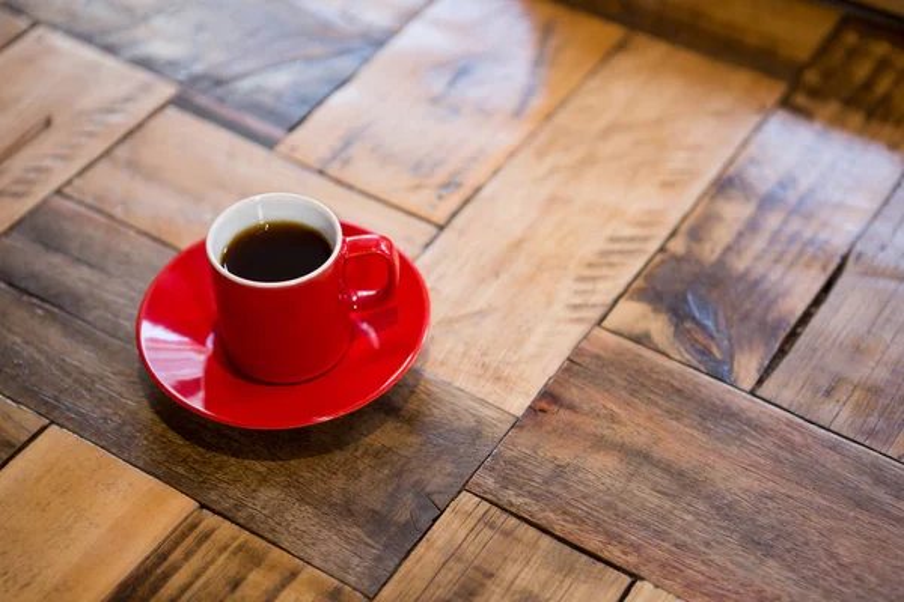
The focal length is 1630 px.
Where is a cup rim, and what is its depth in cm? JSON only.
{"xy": [282, 282], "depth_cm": 67.6}
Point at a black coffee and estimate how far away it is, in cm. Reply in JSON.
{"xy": [276, 252], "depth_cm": 70.0}
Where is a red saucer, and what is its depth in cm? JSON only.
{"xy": [253, 401], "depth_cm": 70.2}
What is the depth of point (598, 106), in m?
0.877
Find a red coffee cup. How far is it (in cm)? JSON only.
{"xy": [296, 304], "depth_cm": 67.7}
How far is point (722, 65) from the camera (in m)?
0.899
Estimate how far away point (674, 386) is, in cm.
74.8
